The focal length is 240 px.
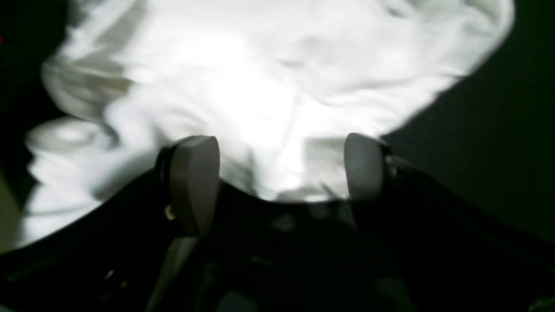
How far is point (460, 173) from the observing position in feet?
0.524

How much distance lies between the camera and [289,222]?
0.516 feet

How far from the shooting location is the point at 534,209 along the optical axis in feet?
0.491

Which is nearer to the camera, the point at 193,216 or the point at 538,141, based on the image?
the point at 193,216

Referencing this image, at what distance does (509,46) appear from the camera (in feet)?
0.556

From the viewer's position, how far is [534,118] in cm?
16.2

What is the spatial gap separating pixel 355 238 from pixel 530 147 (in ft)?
0.446

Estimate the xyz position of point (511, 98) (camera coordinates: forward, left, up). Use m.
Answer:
(0.164, -0.163, 0.041)

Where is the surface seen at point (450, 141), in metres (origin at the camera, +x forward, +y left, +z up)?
(0.164, -0.119, 0.010)

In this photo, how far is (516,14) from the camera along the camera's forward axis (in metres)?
0.173

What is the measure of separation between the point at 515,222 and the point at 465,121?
0.071 m

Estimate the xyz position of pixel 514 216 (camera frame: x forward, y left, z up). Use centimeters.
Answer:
(15.0, -15.2, -3.9)

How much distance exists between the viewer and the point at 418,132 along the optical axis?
161 millimetres

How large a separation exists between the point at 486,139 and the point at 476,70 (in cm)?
5.0

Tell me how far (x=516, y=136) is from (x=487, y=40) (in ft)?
0.228

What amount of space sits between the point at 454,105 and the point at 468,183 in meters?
0.055

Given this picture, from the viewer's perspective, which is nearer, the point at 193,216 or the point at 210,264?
the point at 193,216

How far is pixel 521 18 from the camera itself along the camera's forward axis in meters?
0.171

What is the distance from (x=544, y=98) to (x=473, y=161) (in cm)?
7.1

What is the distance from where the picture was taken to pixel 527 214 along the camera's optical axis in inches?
5.88
